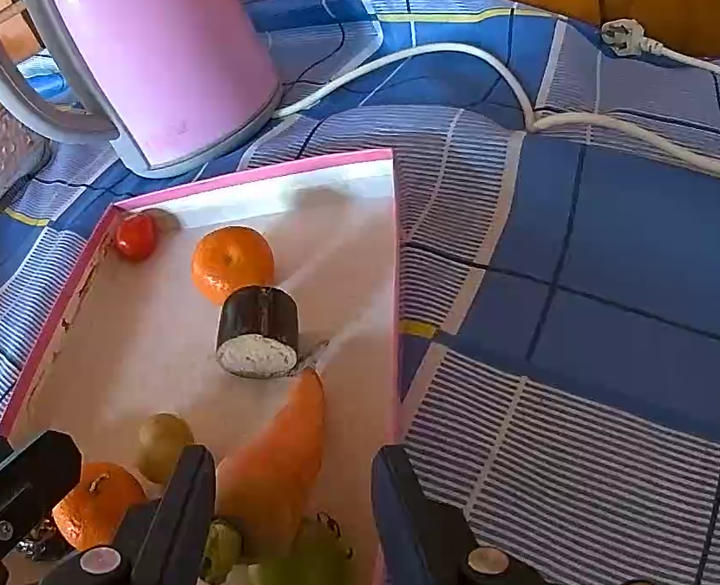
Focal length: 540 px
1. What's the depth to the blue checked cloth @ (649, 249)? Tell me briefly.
It's roughly 23.3 cm from the lens.
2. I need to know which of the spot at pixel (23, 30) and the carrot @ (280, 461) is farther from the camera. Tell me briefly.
The spot at pixel (23, 30) is more distant.
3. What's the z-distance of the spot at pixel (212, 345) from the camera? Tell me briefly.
Depth: 25.1 cm.
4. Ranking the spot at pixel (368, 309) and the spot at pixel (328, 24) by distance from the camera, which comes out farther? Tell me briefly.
It would be the spot at pixel (328, 24).
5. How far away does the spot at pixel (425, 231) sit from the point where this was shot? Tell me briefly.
27.4 cm or so.
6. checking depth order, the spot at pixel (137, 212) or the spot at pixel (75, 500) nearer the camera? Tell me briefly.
The spot at pixel (75, 500) sits closer.
